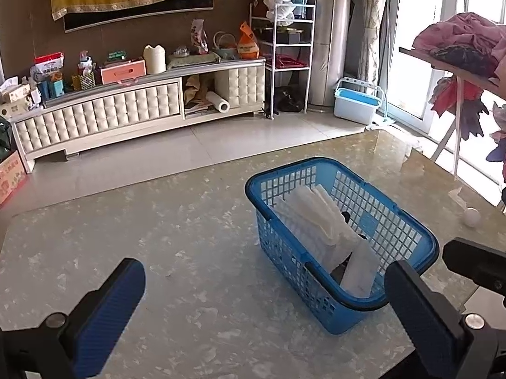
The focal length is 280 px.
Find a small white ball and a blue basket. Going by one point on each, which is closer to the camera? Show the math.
Small white ball: pixel (472, 216), depth ≈ 52.2 cm
Blue basket: pixel (395, 235), depth ≈ 37.9 cm
Depths: 37.9 < 52.2
Answer: blue basket
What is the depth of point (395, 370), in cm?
29.9
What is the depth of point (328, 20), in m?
1.72
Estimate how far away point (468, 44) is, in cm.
61.7
